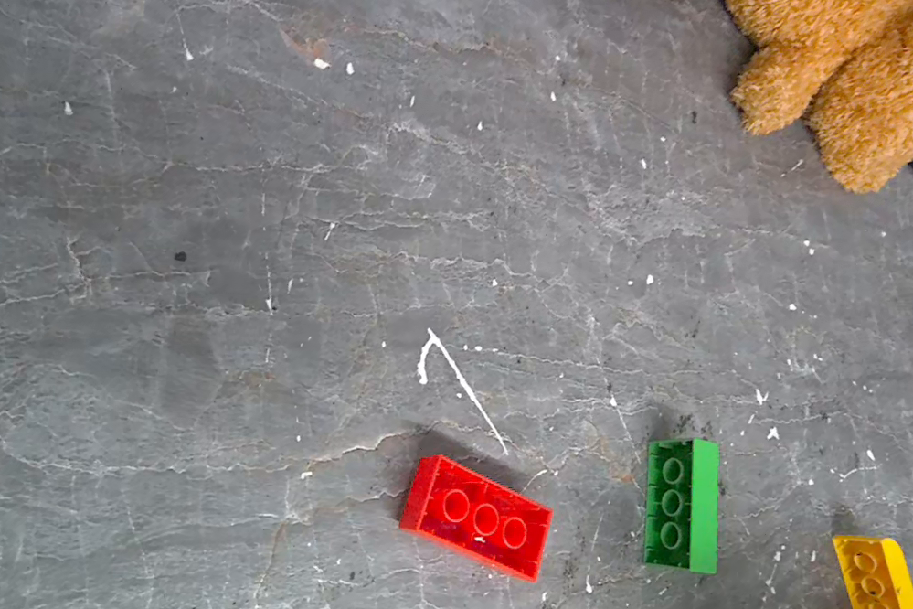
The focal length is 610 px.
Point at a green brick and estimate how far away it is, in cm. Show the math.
Position in the image: (680, 463)
Edge pixels: (647, 505), (716, 506)
Size in pixels = √((716 - 647)² + (506 - 505)²) = 69 px
Actual size ≈ 3.6 cm
Depth = focal length × actual size / size in pixels = 610 × 3.6 / 69 = 31.8 cm
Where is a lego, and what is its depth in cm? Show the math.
Position in the image: (461, 508)
Edge pixels: (465, 553), (494, 484)
Size in pixels = √((494 - 465)² + (553 - 484)²) = 75 px
Actual size ≈ 3.2 cm
Depth = focal length × actual size / size in pixels = 610 × 3.2 / 75 = 26.0 cm
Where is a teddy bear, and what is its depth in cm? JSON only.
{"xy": [868, 16], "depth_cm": 40.1}
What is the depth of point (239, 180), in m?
0.26
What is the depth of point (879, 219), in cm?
50.0
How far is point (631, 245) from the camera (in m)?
0.36
